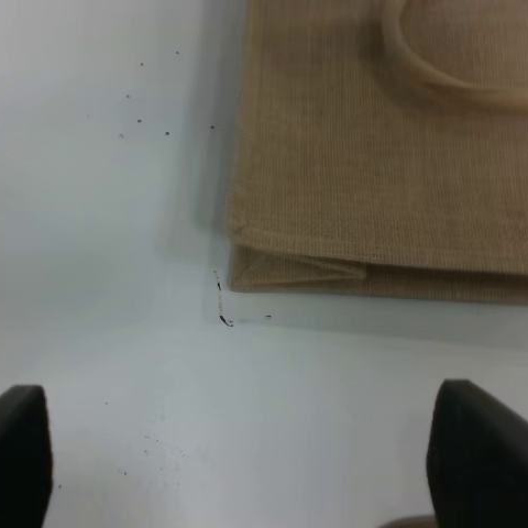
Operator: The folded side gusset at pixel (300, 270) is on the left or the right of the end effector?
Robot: Pretty sure it's right.
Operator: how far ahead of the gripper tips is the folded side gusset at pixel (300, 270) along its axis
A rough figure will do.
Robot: Estimated 218 millimeters.
